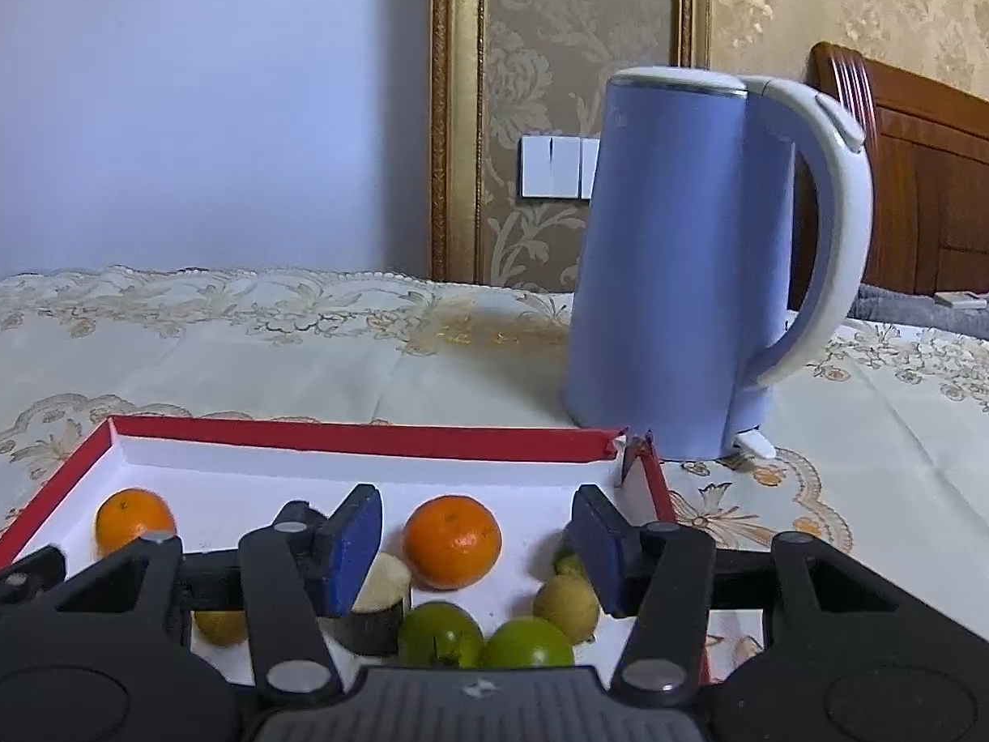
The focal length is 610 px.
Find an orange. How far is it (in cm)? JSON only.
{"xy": [450, 542], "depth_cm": 25.5}
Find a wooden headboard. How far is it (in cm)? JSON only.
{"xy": [969, 202], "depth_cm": 85.0}
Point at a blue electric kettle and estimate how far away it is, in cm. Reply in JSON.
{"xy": [686, 266], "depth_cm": 32.1}
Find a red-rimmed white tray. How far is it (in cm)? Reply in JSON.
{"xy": [356, 437], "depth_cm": 33.0}
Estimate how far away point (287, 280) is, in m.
0.65
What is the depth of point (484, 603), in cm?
25.7
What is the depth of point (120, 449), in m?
0.33
